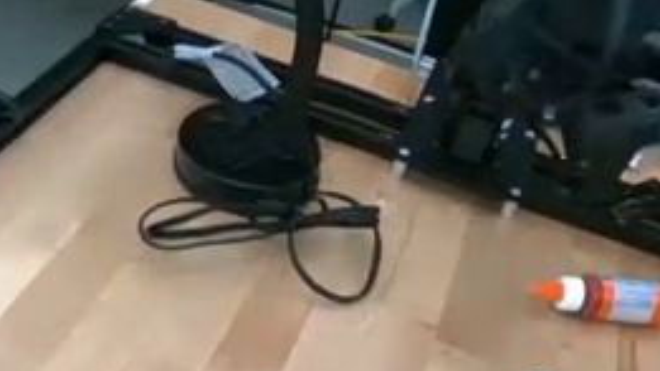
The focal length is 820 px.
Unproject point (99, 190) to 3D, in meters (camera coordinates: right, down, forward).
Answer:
(-0.188, 0.005, 0.667)

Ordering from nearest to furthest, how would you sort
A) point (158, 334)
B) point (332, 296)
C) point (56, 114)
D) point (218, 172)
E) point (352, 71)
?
point (158, 334)
point (332, 296)
point (218, 172)
point (56, 114)
point (352, 71)

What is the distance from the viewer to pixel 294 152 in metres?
0.696

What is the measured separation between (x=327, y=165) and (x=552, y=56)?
0.290 metres

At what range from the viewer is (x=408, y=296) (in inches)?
25.39

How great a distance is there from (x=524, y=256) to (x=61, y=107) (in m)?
0.433

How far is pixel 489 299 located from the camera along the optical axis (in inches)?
26.23

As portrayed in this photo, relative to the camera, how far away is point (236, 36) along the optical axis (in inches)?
35.30

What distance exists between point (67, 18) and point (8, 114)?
195.4 centimetres

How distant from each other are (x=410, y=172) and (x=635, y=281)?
225 millimetres

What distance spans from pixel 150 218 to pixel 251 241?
0.082 metres

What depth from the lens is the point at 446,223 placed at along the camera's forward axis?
73.1cm

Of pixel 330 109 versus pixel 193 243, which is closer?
pixel 193 243

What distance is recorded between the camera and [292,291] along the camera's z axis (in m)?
0.622

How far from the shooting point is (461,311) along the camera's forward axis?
64.5cm

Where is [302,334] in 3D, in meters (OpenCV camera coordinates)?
(-0.021, 0.109, 0.590)

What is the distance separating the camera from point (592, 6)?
466 millimetres

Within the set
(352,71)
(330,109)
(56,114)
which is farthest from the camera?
(352,71)

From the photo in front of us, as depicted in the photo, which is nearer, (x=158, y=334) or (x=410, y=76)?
(x=158, y=334)

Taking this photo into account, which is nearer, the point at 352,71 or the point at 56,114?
the point at 56,114

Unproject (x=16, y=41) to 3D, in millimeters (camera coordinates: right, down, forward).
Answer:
(-896, -407, 2363)

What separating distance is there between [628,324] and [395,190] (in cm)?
23.1

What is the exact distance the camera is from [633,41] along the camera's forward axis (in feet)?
1.553
